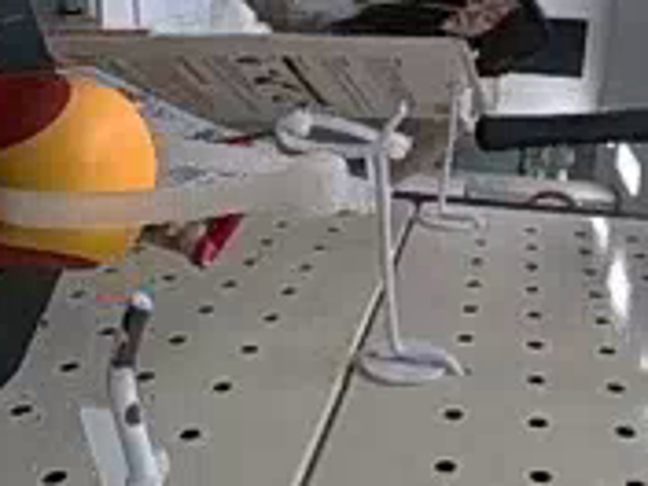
Question: So which is further, point [340, 417] or point [565, 219]?
Answer: point [565, 219]

Question: So which is further, point [565, 123] or point [417, 417]?
Answer: point [565, 123]

Question: So which is further, point [145, 373] or point [399, 443]?
Answer: point [145, 373]

Question: Depth reading at point [428, 97]?
Answer: 43.0 cm

Question: Please compute the straight-line distance between point [340, 417] and point [428, 97].
Answer: 21.5 cm

Question: What distance is there between point [565, 123] and point [399, 443]?
Answer: 19.4 cm

Question: How long would a straight line from point [145, 373] to point [417, 417] be?
Answer: 10.0 cm

